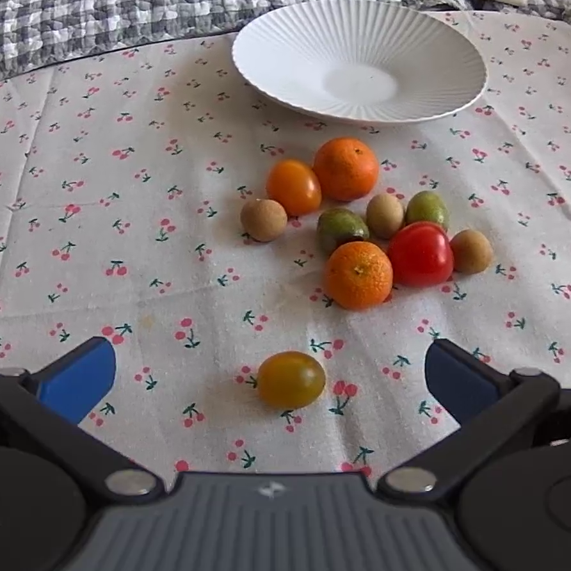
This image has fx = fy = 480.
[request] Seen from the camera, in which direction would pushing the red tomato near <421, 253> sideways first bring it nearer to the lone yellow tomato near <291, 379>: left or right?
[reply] left
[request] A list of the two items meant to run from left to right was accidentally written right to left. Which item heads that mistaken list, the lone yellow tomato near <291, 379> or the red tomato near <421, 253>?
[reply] the red tomato
